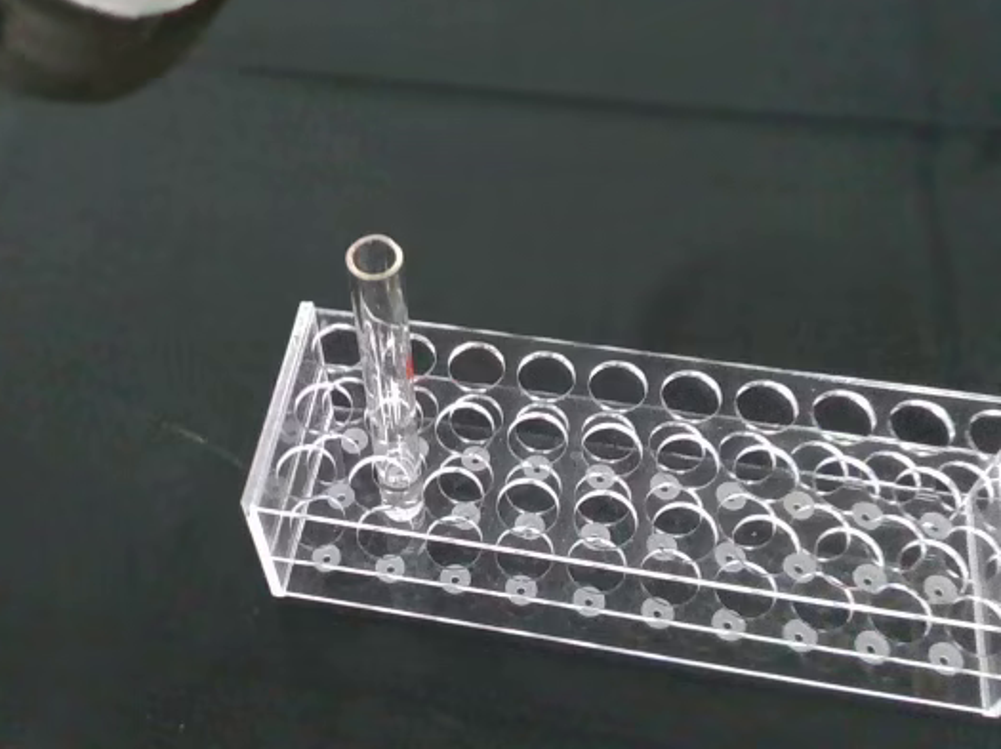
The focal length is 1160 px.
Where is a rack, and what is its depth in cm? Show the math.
Pixel: (639, 521)
Edge pixels: (614, 650), (663, 355)
Apparent size = √((663 − 614)² + (650 − 355)²) = 299 px
Actual size ≈ 10.4 cm
Depth = focal length × actual size ÷ apparent size = 1160 × 10.4 ÷ 299 = 40.3 cm
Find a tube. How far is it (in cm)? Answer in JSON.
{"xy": [388, 368], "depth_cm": 35.5}
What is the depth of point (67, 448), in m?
0.46
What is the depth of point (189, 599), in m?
0.42
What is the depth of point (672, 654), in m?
0.40
